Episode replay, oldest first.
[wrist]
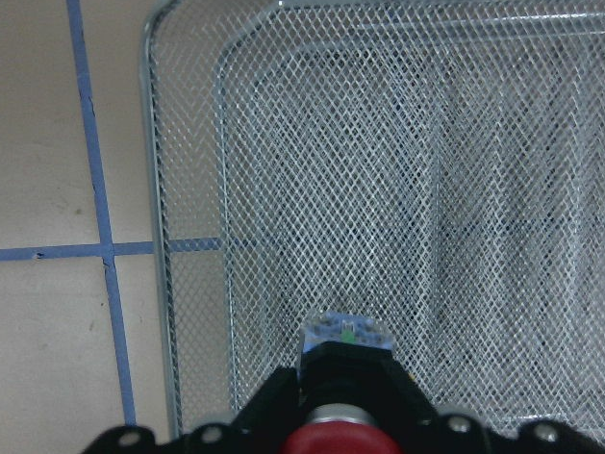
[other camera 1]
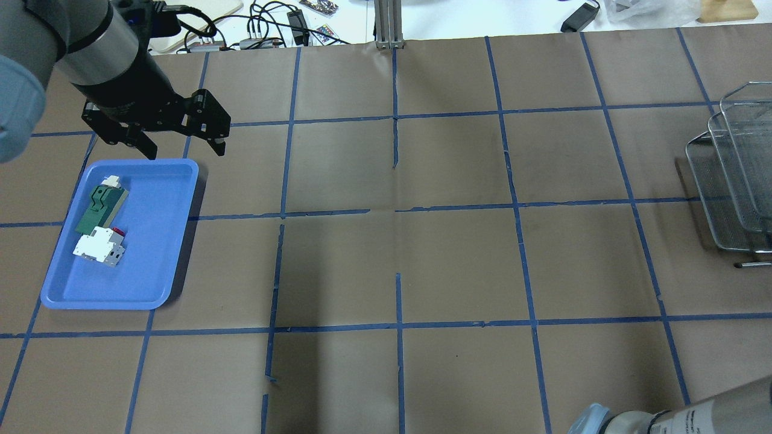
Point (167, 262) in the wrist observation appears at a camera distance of 20.9 centimeters.
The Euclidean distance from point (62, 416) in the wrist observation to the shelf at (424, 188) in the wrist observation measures 36.0 centimeters.
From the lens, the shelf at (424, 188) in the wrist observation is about 30.2 centimeters away.
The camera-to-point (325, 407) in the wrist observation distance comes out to 13.3 centimeters.
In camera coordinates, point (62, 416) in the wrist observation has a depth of 38.8 centimeters.
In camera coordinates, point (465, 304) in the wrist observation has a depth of 31.0 centimeters.
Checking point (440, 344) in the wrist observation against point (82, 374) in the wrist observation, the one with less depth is point (440, 344) in the wrist observation.
